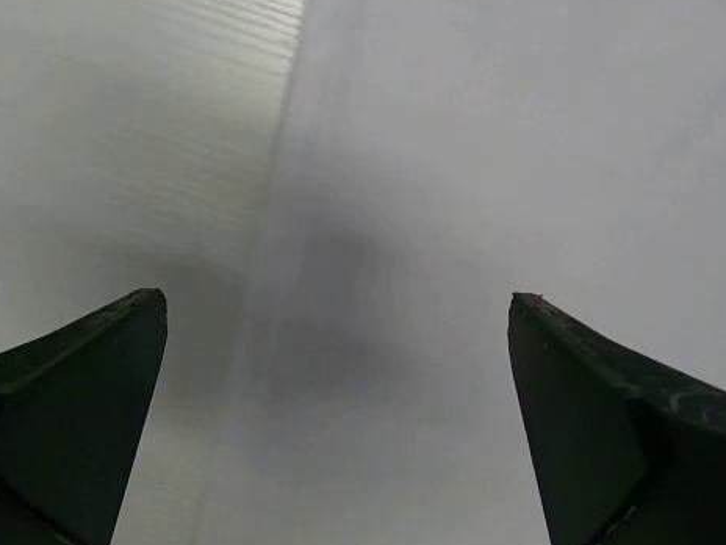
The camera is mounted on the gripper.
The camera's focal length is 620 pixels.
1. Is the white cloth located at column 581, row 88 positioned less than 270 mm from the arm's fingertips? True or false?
true
